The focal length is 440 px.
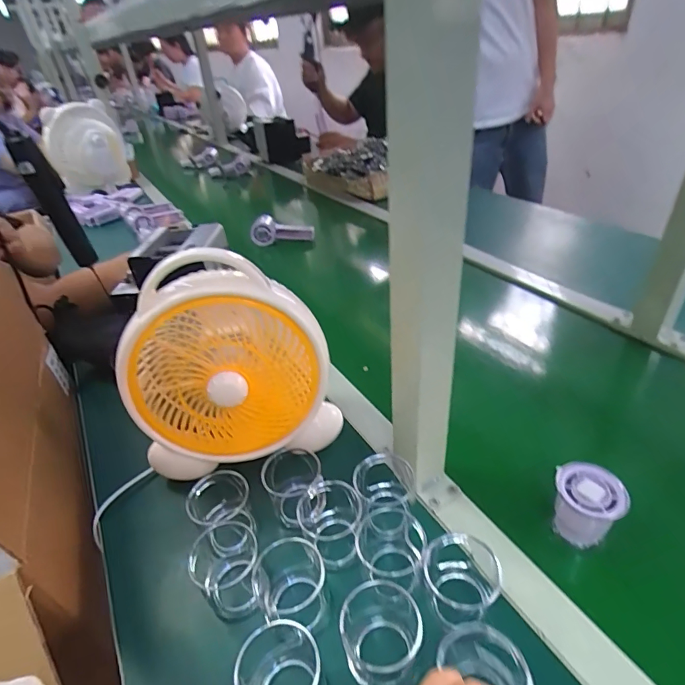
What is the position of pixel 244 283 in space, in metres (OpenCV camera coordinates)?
(-0.092, -0.055, 0.413)

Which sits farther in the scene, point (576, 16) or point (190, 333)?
point (576, 16)

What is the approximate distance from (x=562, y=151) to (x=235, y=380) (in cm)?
208.5

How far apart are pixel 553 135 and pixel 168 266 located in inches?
80.31

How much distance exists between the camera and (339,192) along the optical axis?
4.420 feet

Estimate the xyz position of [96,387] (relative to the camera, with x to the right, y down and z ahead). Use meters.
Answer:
(-0.383, 0.069, 0.680)

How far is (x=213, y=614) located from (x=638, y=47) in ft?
6.95

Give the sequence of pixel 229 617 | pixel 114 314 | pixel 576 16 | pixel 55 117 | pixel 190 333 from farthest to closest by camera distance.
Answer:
1. pixel 576 16
2. pixel 55 117
3. pixel 114 314
4. pixel 190 333
5. pixel 229 617

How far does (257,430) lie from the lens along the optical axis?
48.9 centimetres

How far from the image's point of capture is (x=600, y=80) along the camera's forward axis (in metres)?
1.68

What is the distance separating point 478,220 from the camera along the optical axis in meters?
1.11

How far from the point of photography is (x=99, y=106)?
1.64 meters

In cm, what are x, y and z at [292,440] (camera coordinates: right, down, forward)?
(-5.7, 11.2, 49.9)

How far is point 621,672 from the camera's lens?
330 millimetres

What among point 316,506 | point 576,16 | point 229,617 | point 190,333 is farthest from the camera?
point 576,16

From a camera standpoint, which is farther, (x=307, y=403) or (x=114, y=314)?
(x=114, y=314)

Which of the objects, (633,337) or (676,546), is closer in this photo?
(633,337)

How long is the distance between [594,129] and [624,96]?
0.506 ft

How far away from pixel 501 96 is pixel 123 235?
4.213 ft

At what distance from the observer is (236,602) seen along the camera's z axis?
0.39m

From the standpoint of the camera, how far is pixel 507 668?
32.2 centimetres

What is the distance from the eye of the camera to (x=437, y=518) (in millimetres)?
450

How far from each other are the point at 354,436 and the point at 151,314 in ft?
0.87
